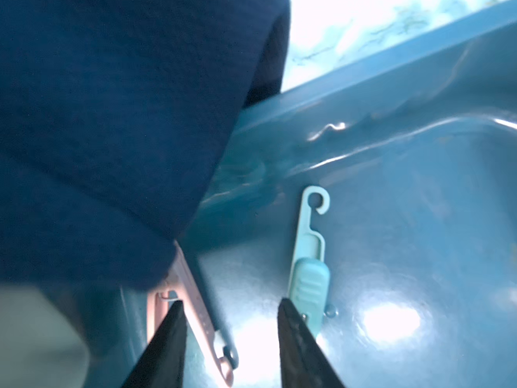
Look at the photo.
Someone told to hand over the right one of the pinkish clothespin near [199, 322] and the mint clothespin near [308, 261], as seen in this photo, gives the pinkish clothespin near [199, 322]. Was that wrong?
Options: yes | no
yes
Between the pinkish clothespin near [199, 322] and the mint clothespin near [308, 261], which has the smaller pixel column number, counting from the image's left edge: the mint clothespin near [308, 261] or the pinkish clothespin near [199, 322]?
Options: the pinkish clothespin | the mint clothespin
the pinkish clothespin
